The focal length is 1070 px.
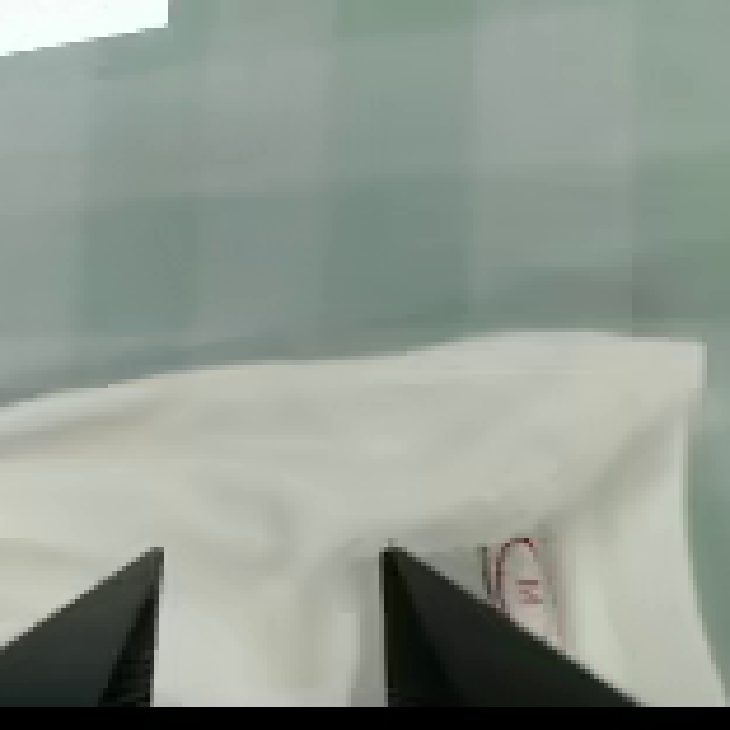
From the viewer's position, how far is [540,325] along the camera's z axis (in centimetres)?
25.7

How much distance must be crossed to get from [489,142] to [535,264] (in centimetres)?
3.4

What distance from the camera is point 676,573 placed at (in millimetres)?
236

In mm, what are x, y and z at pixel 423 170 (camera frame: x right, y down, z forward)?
(15, -49, 274)

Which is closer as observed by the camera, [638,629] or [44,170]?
[638,629]

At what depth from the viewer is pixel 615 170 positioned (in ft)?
0.84

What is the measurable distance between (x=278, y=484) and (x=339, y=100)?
0.10 meters

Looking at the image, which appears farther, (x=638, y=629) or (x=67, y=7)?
(x=67, y=7)

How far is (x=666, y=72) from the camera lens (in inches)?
10.14

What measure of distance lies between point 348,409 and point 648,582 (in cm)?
8.0

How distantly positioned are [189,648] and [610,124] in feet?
0.54

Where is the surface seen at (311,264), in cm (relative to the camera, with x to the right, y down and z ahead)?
(-1.4, -2.6, 28.0)

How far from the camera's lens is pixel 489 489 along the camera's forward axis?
9.88 inches

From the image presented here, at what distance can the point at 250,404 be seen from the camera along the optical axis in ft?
0.91

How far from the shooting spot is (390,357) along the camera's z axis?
0.27m

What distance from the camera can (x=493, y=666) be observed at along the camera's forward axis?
145mm

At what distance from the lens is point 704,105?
0.830ft

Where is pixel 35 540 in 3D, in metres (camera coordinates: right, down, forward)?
(-0.091, 0.049, 0.291)

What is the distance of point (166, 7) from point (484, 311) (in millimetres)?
136

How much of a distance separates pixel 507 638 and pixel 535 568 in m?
0.09
